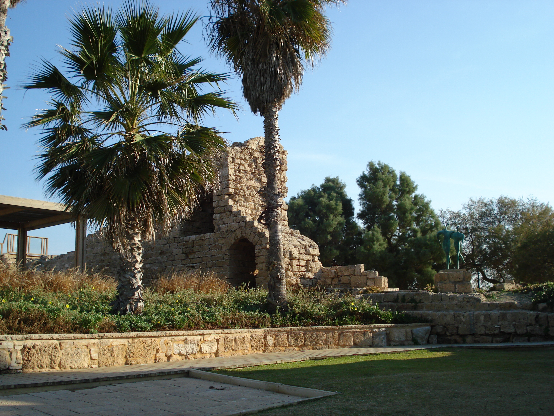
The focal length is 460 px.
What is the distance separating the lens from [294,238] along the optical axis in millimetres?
15070

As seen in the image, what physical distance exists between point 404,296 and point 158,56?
325 inches

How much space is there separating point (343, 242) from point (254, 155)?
15.7 meters

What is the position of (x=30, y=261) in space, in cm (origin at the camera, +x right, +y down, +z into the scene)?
(-997, 215, 1873)

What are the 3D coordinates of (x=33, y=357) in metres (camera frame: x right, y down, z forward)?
(-3.17, 1.94, 6.02)

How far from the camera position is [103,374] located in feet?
18.9

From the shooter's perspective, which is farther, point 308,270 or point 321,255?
point 321,255

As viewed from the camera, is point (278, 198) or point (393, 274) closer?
point (278, 198)

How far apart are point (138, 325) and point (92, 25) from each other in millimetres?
5162

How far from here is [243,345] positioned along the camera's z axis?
820cm

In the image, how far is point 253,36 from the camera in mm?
10602

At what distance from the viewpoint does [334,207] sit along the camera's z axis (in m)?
30.8

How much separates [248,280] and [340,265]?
510 inches

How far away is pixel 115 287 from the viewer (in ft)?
35.8

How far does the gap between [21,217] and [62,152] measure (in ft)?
24.5

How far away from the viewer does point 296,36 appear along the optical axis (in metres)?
10.8

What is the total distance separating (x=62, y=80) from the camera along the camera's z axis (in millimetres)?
8164

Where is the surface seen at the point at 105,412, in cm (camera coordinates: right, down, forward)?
(-157, 187, 424)

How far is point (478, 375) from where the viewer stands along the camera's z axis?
225 inches

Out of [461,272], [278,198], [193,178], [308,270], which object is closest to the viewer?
[193,178]

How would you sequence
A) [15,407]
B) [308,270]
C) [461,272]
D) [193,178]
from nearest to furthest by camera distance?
[15,407], [193,178], [461,272], [308,270]

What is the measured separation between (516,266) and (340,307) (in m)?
15.3

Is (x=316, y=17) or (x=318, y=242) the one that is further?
(x=318, y=242)
